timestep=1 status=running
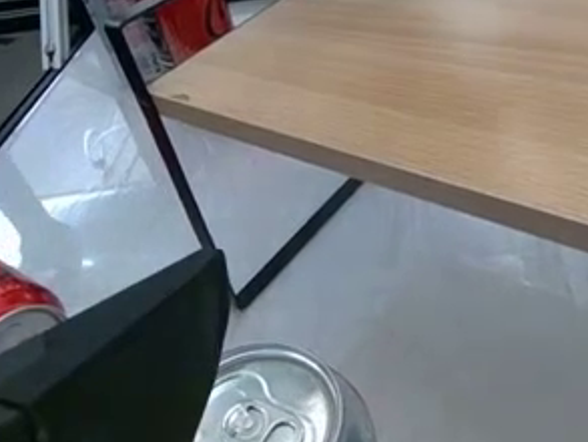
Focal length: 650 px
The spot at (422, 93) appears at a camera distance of 24.8 cm.
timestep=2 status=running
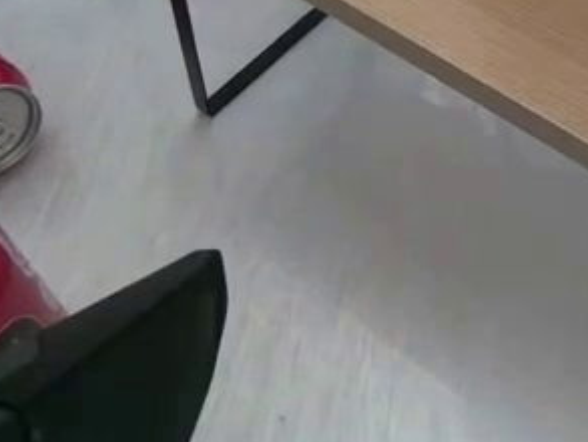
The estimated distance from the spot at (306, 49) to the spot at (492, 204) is 15.9 cm.
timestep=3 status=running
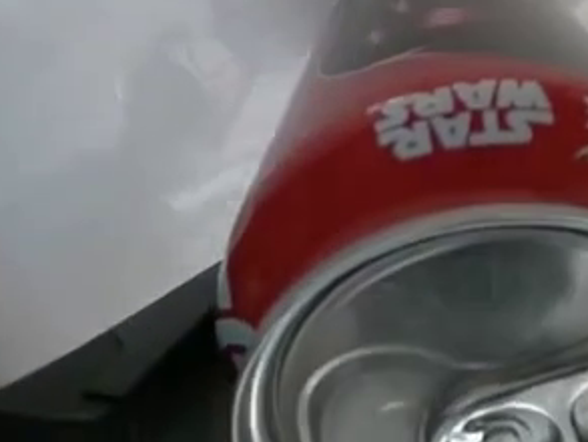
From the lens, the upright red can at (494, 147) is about 6.4 cm away.
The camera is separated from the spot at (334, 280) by 6.9 cm.
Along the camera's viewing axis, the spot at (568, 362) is 7.2 cm out.
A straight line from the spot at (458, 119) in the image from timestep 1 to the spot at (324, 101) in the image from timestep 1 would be 5.6 cm long.
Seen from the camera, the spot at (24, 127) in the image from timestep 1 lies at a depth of 62.4 cm.
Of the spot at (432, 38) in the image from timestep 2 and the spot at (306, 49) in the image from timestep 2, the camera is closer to the spot at (432, 38) in the image from timestep 2.
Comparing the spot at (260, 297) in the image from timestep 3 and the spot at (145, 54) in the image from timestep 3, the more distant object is the spot at (145, 54) in the image from timestep 3.
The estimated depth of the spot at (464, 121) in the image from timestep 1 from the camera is 22.8 cm.
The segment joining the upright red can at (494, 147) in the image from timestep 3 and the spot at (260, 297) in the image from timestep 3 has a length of 3.1 cm.
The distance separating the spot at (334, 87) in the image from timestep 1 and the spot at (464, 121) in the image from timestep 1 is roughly 6.1 cm.
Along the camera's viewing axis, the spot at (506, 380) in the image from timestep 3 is 7.4 cm out.
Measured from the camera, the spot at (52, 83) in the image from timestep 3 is 18.1 cm away.
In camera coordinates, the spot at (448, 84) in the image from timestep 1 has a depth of 24.7 cm.
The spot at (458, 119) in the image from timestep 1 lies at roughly 23.0 cm from the camera.
